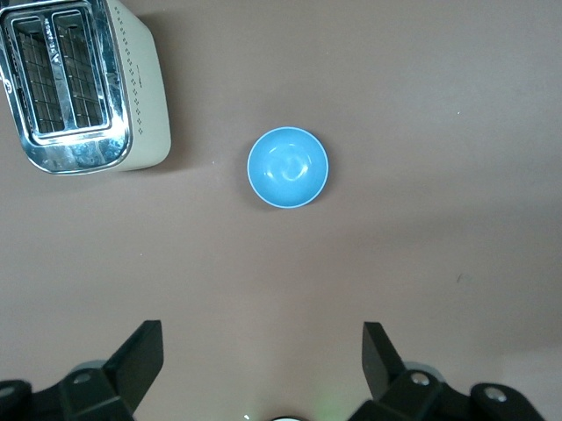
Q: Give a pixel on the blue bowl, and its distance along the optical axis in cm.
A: x=289, y=167, 61 centimeters
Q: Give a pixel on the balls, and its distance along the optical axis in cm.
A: I can't find the balls in this picture.
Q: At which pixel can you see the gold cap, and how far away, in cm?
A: I don't see the gold cap anywhere in the frame.
